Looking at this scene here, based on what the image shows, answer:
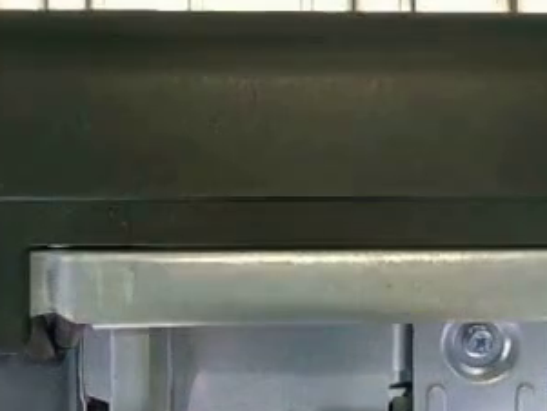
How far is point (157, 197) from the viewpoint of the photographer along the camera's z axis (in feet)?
0.343

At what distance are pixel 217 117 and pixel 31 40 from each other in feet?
0.098

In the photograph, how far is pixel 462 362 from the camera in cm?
17.3

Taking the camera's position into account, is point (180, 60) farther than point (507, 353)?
No

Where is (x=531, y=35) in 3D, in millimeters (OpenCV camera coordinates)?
(39, -26, 108)

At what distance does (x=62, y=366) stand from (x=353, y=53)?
172 millimetres

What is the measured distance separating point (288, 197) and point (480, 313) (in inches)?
1.31

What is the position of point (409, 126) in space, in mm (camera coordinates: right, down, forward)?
(20, -11, 105)

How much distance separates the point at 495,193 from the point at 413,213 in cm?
1.2

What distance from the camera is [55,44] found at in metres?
0.107

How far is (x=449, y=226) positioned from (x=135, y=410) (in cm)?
5.6

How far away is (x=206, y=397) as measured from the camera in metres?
0.175

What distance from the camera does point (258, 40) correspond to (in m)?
0.108

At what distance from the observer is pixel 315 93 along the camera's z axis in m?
0.105

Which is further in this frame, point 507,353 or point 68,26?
point 507,353

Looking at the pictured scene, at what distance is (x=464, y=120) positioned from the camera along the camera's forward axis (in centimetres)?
10.5

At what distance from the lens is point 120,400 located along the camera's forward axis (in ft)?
0.370

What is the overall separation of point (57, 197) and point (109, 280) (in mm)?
14

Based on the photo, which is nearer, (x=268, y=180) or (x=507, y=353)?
(x=268, y=180)

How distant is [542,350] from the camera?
17.3 cm

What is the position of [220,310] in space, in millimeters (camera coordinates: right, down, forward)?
(-8, 15, 106)
